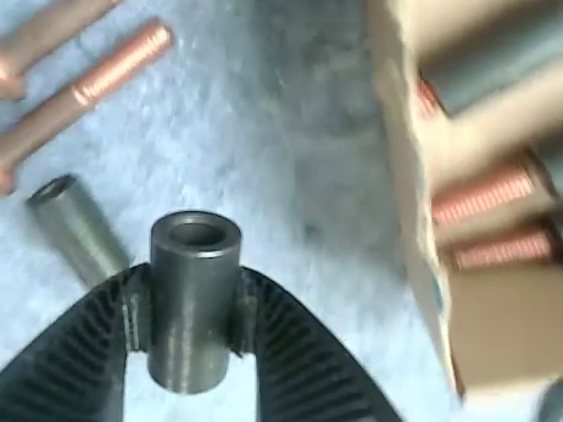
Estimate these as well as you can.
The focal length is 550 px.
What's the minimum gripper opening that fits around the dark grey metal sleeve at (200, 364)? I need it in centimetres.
My estimate is 1.7 cm.
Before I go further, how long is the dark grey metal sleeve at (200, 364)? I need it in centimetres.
Probably 3.9 cm.
